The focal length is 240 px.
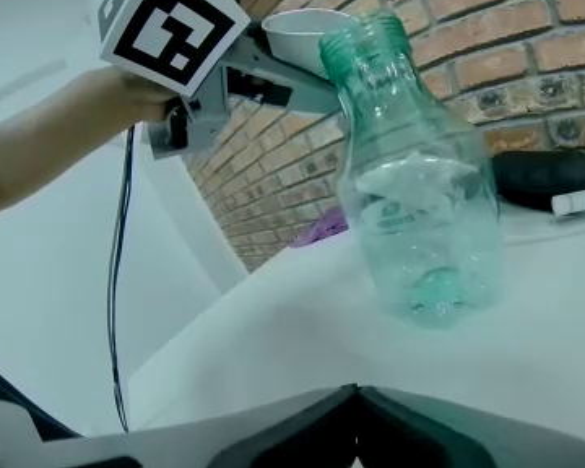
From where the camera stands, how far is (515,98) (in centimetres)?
24.1

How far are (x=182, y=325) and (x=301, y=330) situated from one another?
1.32 meters

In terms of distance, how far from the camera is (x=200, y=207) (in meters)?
1.34

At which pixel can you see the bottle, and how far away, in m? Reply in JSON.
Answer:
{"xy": [423, 195], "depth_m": 0.137}

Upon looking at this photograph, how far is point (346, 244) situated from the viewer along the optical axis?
17.50 inches

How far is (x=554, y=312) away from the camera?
0.11m

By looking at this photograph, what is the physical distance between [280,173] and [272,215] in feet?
0.64

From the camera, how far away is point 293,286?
0.40 metres

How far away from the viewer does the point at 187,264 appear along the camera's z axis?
1346 millimetres

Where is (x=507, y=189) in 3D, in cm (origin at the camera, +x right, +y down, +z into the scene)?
(27.6, -7.0, 24.4)

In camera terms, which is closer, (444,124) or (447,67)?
(444,124)

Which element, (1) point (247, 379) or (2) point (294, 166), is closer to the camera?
(1) point (247, 379)

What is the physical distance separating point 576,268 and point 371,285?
0.723 feet

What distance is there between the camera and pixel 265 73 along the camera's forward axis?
0.556ft

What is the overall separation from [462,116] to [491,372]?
14.91 inches

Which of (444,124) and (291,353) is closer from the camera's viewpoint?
(444,124)

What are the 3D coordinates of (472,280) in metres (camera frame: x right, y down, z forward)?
(0.132, 0.032, 0.147)

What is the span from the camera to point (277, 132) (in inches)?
26.29
